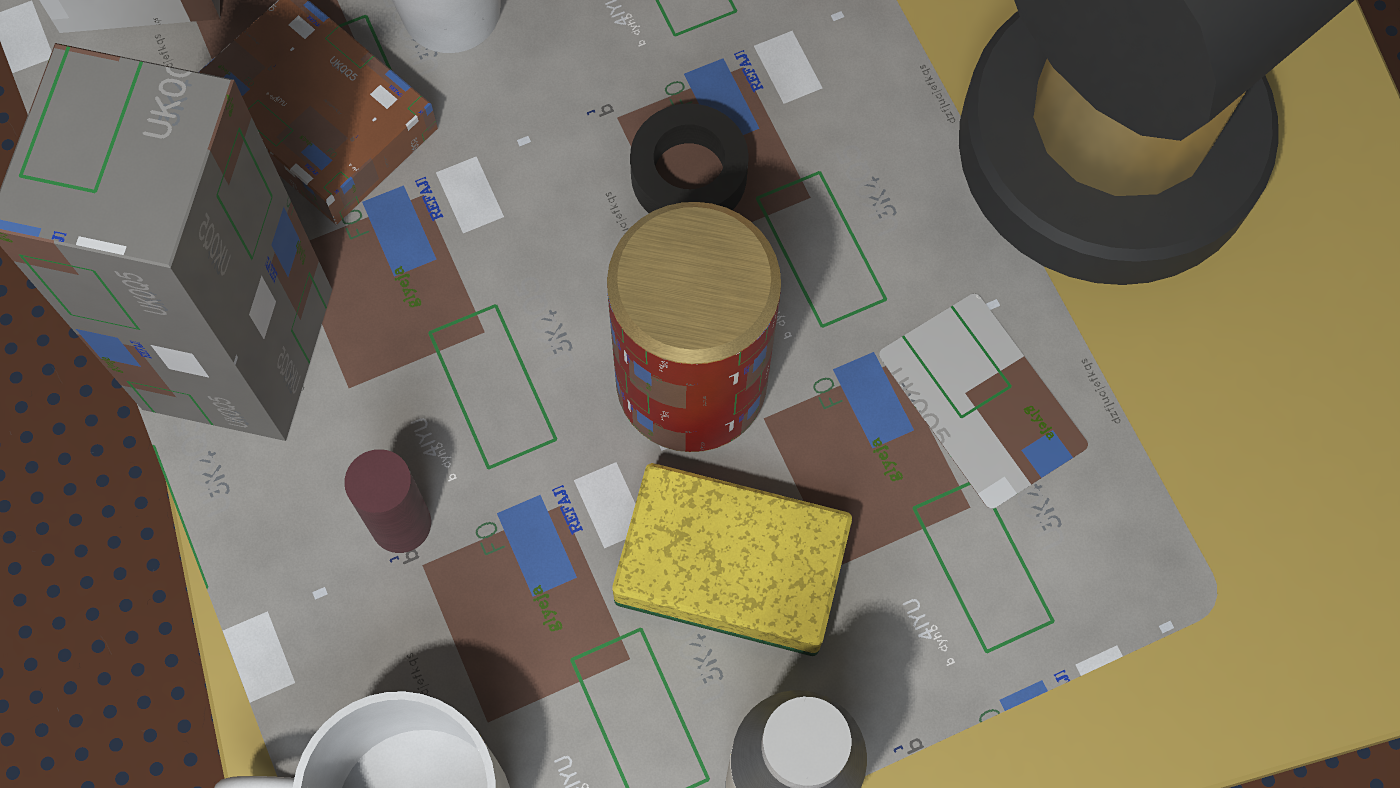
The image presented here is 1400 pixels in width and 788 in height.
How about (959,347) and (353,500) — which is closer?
(353,500)

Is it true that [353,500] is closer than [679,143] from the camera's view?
Yes

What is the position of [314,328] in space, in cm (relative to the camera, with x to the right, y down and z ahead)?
(-16.8, -2.9, 81.4)

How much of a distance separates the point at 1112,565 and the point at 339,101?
39.5 cm

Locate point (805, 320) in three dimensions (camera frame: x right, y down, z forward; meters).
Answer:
(0.047, -0.033, 0.828)

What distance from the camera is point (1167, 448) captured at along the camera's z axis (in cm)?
81.2

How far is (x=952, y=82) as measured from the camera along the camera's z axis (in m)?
0.87

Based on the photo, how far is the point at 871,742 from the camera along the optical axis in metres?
0.77

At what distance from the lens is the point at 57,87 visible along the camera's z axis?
642mm

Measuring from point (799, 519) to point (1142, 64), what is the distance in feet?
0.75

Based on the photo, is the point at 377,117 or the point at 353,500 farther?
the point at 377,117

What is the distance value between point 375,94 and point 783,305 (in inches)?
8.07

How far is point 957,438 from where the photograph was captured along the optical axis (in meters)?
0.81

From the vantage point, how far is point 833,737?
0.63 m

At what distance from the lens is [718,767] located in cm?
76.5

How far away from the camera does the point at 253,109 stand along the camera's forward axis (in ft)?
2.72

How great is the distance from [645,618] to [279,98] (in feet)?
0.93

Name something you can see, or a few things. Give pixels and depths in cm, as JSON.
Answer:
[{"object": "box", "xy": [166, 239], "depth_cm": 62.5}, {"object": "bottle", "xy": [797, 745], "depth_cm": 63.2}]
